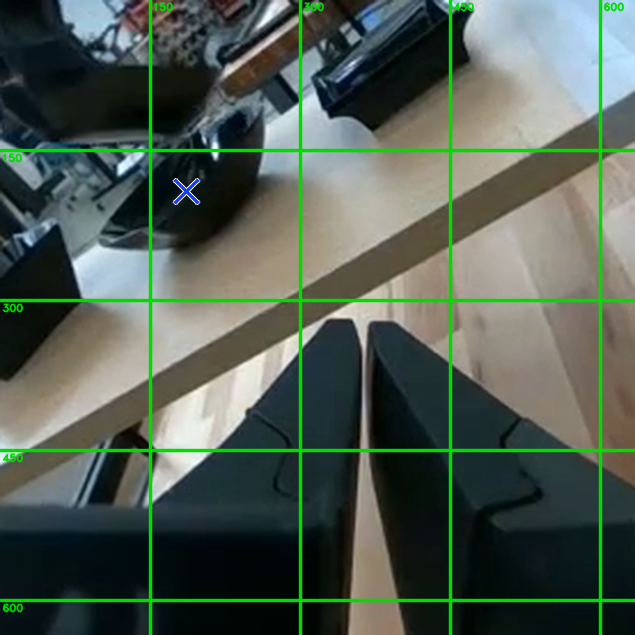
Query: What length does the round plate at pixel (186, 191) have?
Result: approx. 7.8 centimeters
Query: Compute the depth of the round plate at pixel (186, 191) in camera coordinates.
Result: approx. 30.9 centimeters
